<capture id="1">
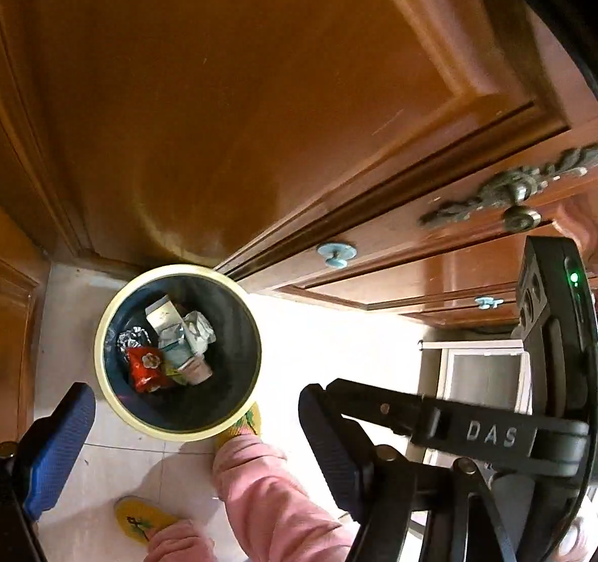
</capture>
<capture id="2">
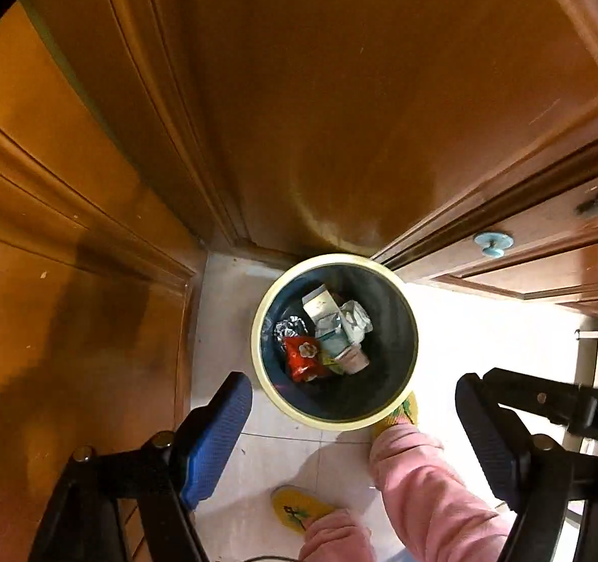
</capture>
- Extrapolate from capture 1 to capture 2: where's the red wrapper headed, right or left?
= right
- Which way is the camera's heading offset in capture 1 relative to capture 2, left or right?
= right
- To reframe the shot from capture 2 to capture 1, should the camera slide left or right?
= right
